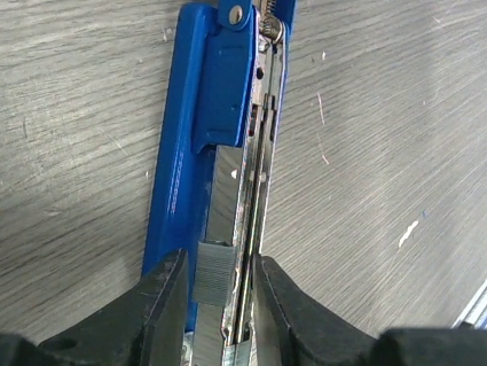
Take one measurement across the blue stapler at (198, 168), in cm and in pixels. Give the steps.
True size ≈ 3.9 cm
Endpoints: (157, 163), (269, 177)
Size in pixels = sqrt((269 - 157)^2 + (177 - 163)^2) = 113 px
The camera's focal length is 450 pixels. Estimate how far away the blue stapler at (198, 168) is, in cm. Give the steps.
Distance = focal length * true size / size in pixels = 450 * 3.9 / 113 = 15.5 cm
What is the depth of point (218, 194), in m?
0.152
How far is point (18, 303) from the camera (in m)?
0.134
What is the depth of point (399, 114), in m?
0.282
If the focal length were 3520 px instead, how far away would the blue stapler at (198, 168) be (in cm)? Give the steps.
Distance = focal length * true size / size in pixels = 3520 * 3.9 / 113 = 121.5 cm
